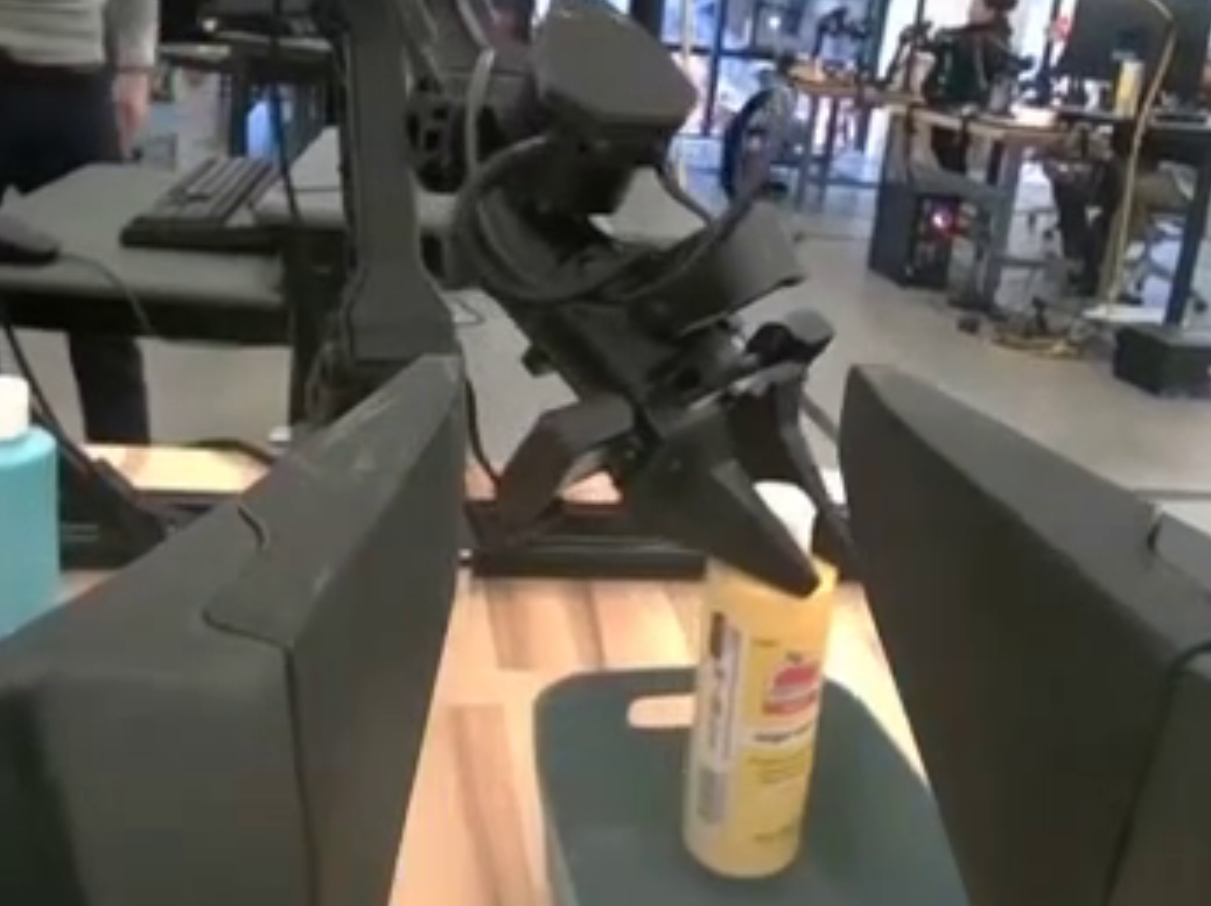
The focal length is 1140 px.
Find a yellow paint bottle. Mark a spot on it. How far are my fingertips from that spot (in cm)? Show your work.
Where the fingertips would meet: pixel (675, 481), depth ≈ 10.9 cm
Yellow paint bottle: pixel (750, 711), depth ≈ 44.0 cm
Forward = object depth - fingertip depth = 44.0 - 10.9 = 33.1 cm
Right of the fingertips ≈ 6.1 cm
Down from the fingertips ≈ 14.6 cm
Total distance = sqrt(forward^2 + right^2 + down^2) = sqrt(33.1^2 + 6.1^2 + 14.6^2) = 36.7 cm
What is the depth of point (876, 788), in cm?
46.2
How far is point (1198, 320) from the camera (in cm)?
462.9
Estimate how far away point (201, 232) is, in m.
1.16
